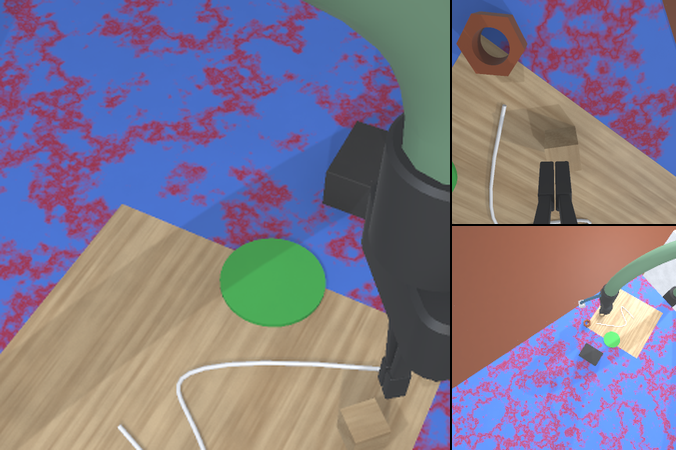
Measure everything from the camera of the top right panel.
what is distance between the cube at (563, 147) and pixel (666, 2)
72.7 centimeters

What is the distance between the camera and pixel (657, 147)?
21.8 centimeters

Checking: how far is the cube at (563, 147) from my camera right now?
17.7 centimeters

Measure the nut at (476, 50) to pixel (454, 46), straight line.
2.5 centimeters

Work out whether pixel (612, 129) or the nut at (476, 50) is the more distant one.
pixel (612, 129)

